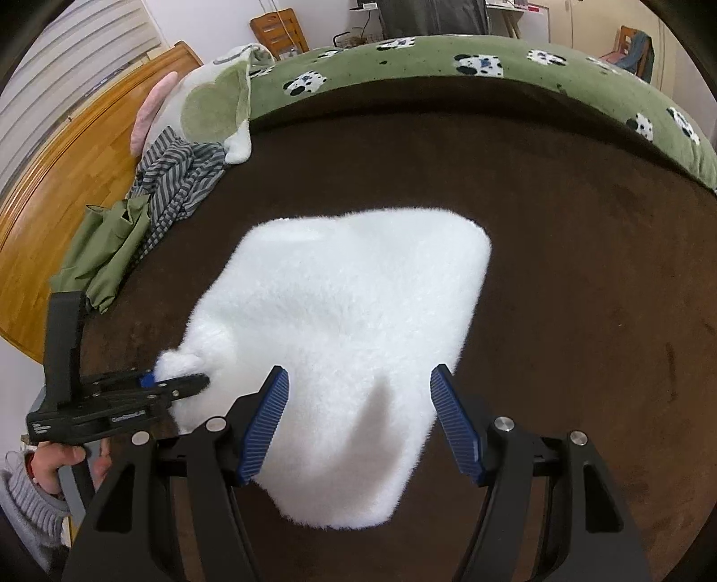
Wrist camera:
Q: Ranking point 555,349 and point 213,254 by distance from the camera, which comes out farther?
A: Point 213,254
Q: What's the distance to point 382,325 from the camera position? Answer in centimeters.
A: 19.3 cm
Q: Could you estimate how much farther point 186,224 is from the camera than point 533,233? Answer in centimeters.
A: 19.7 cm
Q: Can you tell if point 455,485 is more than 40 cm away from the camera? (yes/no)
A: No
Q: What's the depth to point 205,138? Answer in centimeters.
A: 50.9 cm
Q: Measure point 533,233 to point 186,224, straight line. Answer in centimeters.
A: 59.5 cm
